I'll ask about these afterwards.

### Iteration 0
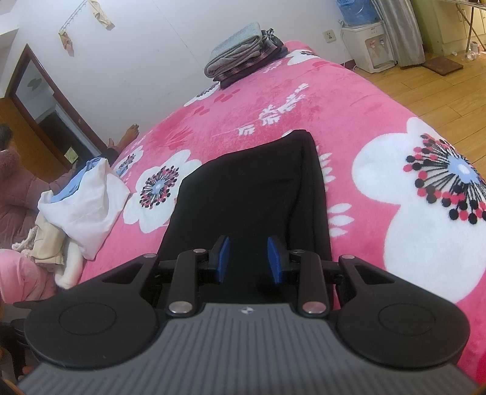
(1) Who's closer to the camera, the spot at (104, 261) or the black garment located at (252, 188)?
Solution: the black garment located at (252, 188)
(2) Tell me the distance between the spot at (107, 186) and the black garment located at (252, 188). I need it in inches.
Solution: about 19.0 inches

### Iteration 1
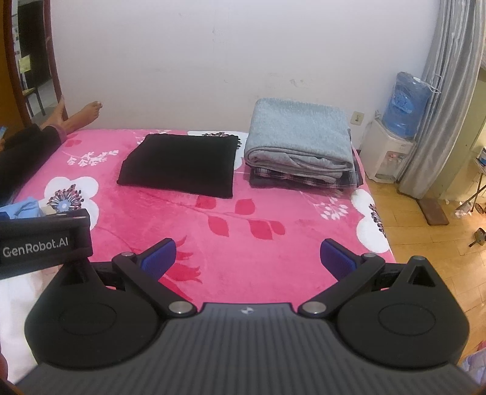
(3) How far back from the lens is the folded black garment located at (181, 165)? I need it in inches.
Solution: about 22.4 inches
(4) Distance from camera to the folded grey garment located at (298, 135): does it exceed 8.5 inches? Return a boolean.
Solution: true
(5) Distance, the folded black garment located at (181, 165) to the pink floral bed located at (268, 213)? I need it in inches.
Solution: about 10.1 inches
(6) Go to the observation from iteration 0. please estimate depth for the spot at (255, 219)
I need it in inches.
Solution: about 8.8 inches
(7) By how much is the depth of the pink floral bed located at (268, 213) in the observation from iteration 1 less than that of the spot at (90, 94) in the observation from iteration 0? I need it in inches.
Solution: 46.8 inches
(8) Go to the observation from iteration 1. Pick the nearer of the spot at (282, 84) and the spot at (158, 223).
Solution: the spot at (158, 223)
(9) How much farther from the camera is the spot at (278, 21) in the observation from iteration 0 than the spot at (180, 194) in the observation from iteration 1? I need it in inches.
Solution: 28.1 inches
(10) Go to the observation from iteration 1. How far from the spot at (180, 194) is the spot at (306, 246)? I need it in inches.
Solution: about 11.9 inches
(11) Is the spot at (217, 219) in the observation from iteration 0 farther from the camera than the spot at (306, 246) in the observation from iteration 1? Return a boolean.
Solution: false
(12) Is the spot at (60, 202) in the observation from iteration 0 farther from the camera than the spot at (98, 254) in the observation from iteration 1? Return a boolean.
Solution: true
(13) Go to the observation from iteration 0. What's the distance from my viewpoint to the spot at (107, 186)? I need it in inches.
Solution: about 21.4 inches
